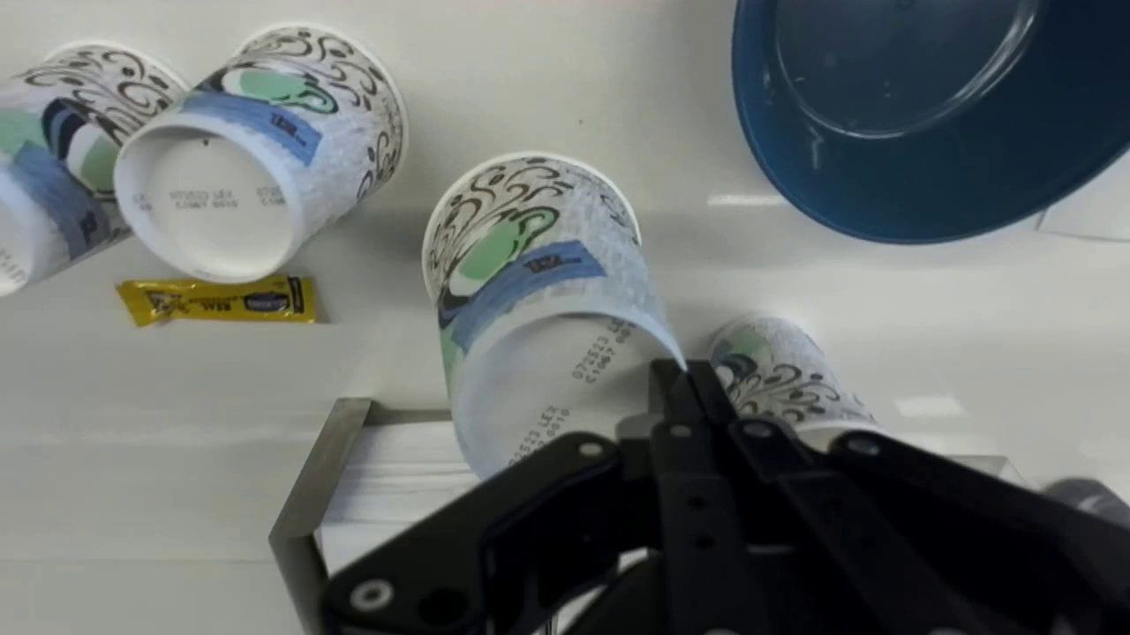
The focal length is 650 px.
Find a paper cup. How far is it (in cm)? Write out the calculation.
Location: (276, 146)
Opposite edges: (204, 81), (321, 227)
Apparent span = √((321 - 204)² + (227 - 81)²) = 187 px
Physical span ≈ 6.3 cm
Distance = focal length × physical span / apparent span = 650 × 6.3 / 187 = 21.9 cm
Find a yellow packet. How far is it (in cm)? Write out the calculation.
Location: (276, 298)
Opposite edges: (125, 302), (315, 299)
Apparent span = √((315 - 125)² + (302 - 299)²) = 190 px
Physical span ≈ 11.0 cm
Distance = focal length × physical span / apparent span = 650 × 11.0 / 190 = 37.6 cm
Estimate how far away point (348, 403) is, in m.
0.414
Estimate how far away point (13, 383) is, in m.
0.415
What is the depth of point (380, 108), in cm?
29.3
